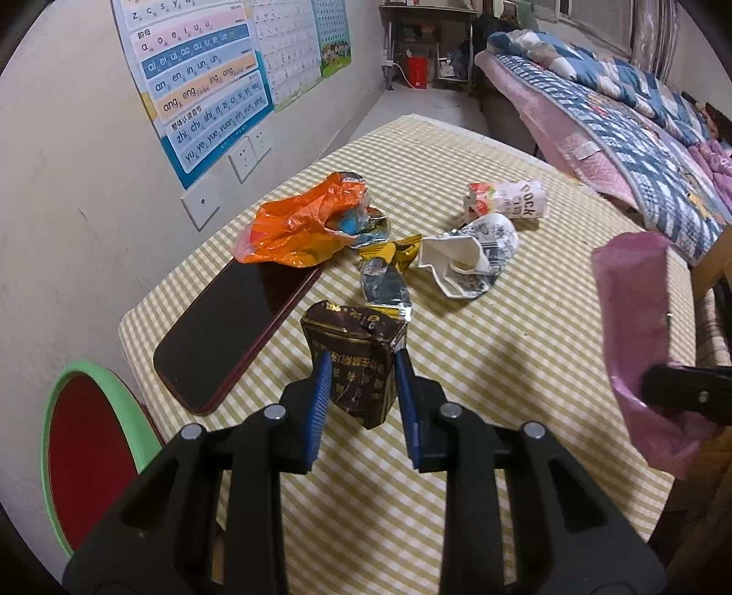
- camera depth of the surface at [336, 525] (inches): 5
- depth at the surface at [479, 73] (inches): 59
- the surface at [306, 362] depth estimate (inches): 7
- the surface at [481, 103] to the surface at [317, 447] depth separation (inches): 56
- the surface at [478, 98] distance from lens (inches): 63
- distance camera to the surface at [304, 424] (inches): 3
